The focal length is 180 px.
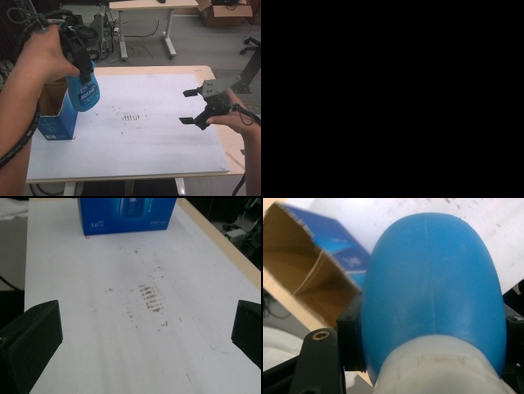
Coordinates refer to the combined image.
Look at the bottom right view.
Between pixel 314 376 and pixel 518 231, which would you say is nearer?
pixel 314 376

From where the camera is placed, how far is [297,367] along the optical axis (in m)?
0.06

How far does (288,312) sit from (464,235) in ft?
5.16

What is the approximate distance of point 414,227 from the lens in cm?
8.1

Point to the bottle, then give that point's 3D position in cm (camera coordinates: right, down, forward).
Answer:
(429, 292), at (1.4, -0.1, 6.8)

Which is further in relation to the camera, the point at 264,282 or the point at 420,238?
the point at 264,282

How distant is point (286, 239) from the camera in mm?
333

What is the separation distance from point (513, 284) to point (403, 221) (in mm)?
380

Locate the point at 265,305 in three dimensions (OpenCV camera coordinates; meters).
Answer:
(-0.954, 0.070, 1.382)

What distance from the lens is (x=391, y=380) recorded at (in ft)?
0.17

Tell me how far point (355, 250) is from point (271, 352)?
4.682ft

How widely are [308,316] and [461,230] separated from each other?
53.9 cm

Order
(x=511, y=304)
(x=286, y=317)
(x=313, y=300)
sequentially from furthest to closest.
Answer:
(x=286, y=317) > (x=511, y=304) > (x=313, y=300)

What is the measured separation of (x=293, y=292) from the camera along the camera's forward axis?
302mm

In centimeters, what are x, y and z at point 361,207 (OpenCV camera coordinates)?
(-6.8, -19.4, 39.3)

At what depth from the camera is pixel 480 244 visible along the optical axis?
80 millimetres

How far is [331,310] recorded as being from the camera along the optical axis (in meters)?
0.34

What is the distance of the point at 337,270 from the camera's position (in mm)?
375
